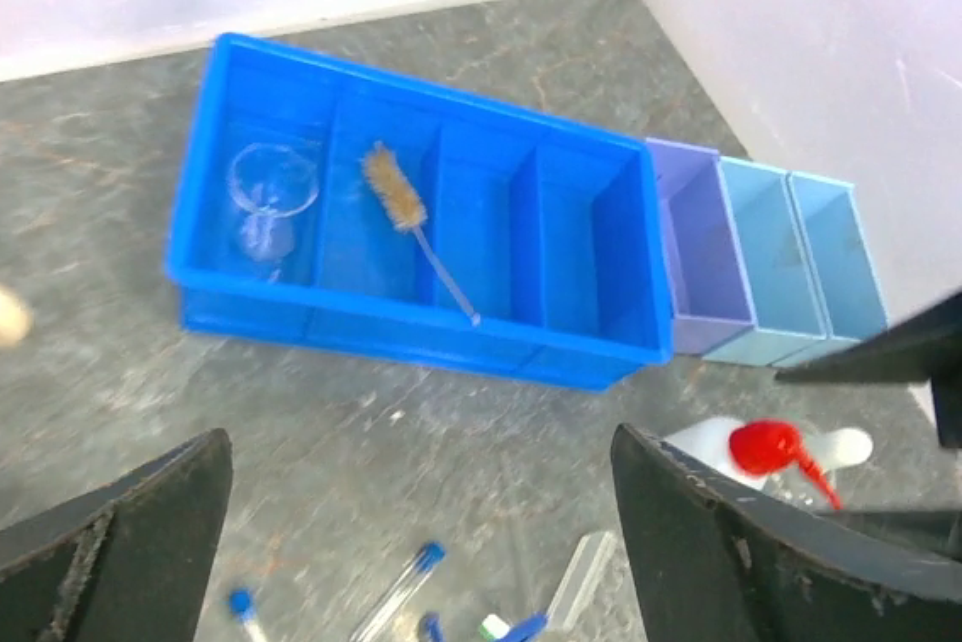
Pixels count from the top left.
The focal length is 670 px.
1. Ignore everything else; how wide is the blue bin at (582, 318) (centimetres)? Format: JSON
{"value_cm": 20.6}
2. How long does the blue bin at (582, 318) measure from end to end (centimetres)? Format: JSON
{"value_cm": 34.8}
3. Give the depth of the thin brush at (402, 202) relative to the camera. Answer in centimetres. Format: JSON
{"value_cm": 50.2}
